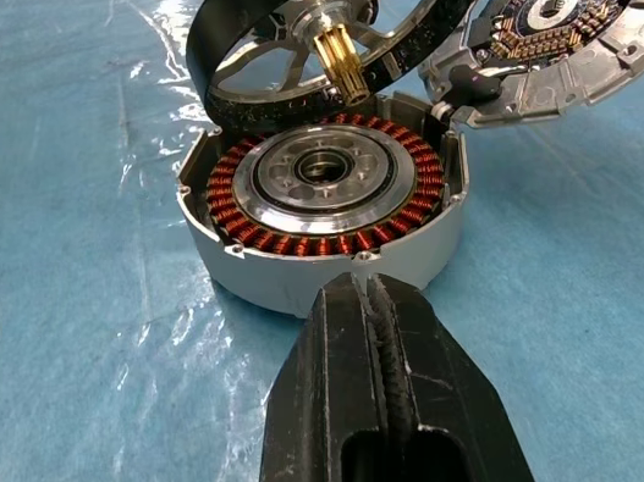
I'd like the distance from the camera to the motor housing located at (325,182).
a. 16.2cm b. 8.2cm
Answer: a.
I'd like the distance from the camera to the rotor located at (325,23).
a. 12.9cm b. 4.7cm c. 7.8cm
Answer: a.
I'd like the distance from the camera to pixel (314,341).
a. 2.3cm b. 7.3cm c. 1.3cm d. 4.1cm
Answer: b.
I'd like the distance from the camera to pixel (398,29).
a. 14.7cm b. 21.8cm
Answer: a.
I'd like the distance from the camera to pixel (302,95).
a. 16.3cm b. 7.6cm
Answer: a.
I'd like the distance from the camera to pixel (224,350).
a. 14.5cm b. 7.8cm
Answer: a.
